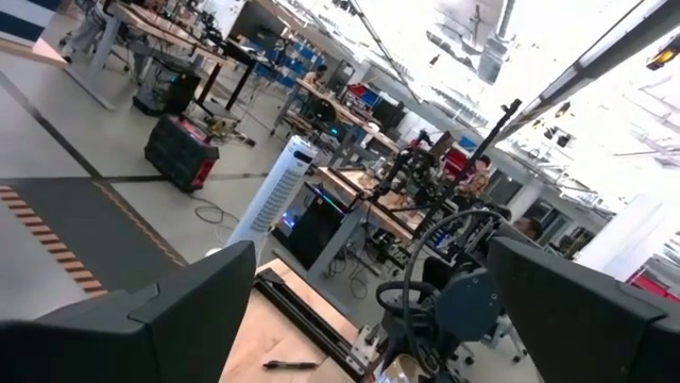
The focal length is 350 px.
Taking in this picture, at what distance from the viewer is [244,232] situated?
6.780ft

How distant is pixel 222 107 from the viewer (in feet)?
14.421

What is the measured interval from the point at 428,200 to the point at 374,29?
3.053 meters

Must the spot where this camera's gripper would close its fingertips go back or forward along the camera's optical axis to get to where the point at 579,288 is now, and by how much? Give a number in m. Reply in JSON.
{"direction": "back", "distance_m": 0.038}

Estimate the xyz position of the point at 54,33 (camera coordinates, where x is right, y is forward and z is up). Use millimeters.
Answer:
(-2805, 3326, 1569)

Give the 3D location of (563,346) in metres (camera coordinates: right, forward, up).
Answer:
(0.050, 0.077, -0.034)

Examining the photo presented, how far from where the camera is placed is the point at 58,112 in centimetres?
246.8

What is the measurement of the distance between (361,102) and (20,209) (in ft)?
12.415

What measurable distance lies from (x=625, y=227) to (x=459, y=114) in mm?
2258

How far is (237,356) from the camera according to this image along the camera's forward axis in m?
0.653

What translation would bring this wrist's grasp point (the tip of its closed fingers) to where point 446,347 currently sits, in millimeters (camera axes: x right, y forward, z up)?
(120, 317, -171)

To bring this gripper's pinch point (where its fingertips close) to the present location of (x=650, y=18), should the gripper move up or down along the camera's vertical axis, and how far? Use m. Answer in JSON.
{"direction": "up", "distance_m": 0.755}

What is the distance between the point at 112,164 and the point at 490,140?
256.0 centimetres

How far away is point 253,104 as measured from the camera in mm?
5073

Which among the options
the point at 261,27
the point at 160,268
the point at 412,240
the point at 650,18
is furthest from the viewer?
the point at 261,27

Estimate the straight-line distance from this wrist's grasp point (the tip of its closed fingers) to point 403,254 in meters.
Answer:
3.400

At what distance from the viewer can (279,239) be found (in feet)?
9.242

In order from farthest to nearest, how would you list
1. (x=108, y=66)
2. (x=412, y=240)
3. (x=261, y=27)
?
(x=261, y=27)
(x=108, y=66)
(x=412, y=240)

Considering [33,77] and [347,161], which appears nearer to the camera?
[33,77]

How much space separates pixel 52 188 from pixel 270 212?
1.147m

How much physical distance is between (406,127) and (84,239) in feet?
12.604

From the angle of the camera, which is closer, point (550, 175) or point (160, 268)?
point (160, 268)

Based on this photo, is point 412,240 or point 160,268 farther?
point 412,240

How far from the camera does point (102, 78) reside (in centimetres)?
341.9

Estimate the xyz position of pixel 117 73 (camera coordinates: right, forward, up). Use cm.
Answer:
(-246.3, 373.4, 131.9)

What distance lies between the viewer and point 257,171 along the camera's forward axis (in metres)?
3.835

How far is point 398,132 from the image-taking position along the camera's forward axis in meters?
4.655
